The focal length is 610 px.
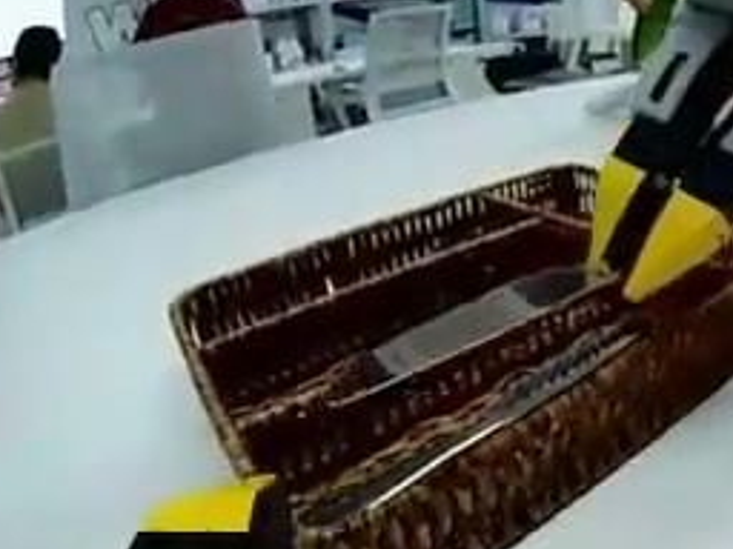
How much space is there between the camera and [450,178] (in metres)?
0.693

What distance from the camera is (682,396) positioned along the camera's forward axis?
0.248 meters

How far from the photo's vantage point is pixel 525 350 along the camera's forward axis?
307 mm

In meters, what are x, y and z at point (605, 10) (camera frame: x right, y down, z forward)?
(2.014, -2.398, 4.761)

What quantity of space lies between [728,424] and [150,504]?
28.8 cm

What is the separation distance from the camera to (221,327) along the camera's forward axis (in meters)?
0.400

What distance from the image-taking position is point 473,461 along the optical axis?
195 mm

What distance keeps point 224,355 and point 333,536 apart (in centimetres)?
16.4

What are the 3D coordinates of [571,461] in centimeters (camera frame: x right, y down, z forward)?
(7.5, 7.4, 21.9)

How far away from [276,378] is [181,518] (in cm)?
24.4

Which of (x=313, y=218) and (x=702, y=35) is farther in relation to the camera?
(x=313, y=218)

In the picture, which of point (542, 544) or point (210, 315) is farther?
point (210, 315)

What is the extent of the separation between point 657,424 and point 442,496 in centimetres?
11.6

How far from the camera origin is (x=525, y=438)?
20.3cm

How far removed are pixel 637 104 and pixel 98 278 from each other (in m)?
0.571

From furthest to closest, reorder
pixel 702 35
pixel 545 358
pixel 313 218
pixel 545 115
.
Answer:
1. pixel 545 115
2. pixel 313 218
3. pixel 545 358
4. pixel 702 35

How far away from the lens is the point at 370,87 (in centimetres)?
243.3

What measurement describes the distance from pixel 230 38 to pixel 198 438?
921 mm

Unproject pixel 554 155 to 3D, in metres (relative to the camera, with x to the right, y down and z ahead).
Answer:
(0.232, -0.149, 0.722)

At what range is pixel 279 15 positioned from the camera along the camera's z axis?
13.104ft

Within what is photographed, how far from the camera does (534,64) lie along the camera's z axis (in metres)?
1.917

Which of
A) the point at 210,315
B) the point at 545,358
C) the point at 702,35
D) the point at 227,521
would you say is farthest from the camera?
the point at 210,315
